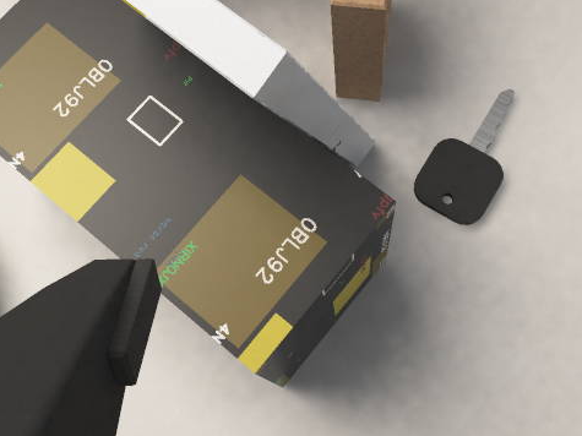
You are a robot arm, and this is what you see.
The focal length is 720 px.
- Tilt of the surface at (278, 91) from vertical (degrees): 0
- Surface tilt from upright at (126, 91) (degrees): 90
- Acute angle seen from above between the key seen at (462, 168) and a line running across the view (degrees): 58
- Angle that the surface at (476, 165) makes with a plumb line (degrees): 90
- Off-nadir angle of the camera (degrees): 17
